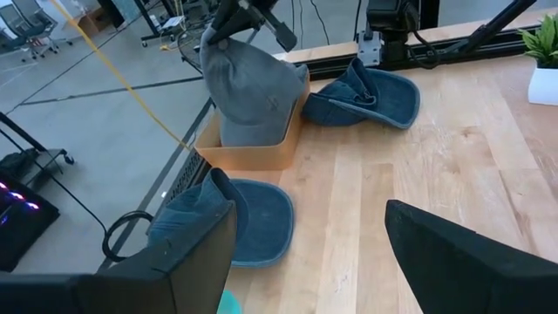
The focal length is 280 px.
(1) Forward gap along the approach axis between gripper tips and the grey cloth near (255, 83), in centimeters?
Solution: 42
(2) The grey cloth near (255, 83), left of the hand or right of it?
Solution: left
